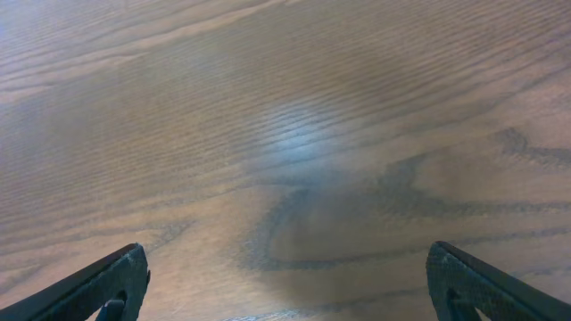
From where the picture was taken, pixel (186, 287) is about 18 centimeters away.
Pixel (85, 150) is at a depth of 24 centimeters.
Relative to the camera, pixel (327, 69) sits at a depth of 23 centimeters.
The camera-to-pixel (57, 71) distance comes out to 29 centimeters.
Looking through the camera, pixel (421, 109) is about 20 centimeters away.
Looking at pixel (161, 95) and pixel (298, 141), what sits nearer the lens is pixel (298, 141).
